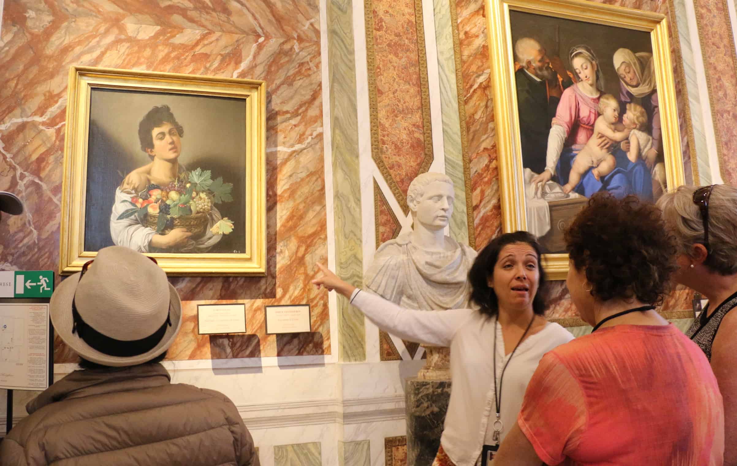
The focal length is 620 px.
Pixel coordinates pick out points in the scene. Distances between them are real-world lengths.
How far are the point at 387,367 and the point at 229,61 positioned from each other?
2747 millimetres

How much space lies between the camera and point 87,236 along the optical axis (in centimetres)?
442

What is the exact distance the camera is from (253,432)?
4512mm

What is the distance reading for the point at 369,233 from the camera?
498cm

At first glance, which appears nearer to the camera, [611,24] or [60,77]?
[60,77]

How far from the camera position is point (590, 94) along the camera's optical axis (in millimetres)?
5938

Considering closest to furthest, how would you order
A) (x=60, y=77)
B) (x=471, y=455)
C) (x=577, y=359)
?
1. (x=577, y=359)
2. (x=471, y=455)
3. (x=60, y=77)

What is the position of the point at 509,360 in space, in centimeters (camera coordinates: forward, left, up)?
(277, -63, -57)

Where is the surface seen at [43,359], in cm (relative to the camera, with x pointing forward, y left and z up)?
(359, 188, -73)

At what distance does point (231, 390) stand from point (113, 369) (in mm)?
2844

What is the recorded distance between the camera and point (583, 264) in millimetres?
1735

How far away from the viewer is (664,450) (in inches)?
60.5

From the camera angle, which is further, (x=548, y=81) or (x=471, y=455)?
(x=548, y=81)

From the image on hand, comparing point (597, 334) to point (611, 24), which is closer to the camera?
point (597, 334)

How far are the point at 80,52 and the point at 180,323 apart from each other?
3395 millimetres

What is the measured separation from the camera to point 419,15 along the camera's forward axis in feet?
18.2

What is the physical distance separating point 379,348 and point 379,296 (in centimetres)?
74

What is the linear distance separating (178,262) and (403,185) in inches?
74.4

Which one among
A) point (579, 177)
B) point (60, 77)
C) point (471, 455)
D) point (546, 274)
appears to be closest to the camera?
point (471, 455)

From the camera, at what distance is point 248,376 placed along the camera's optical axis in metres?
4.59

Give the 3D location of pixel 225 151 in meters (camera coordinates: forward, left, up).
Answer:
(4.88, 1.12, 0.64)

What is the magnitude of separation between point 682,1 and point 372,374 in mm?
5262

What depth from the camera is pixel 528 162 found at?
5.59 metres
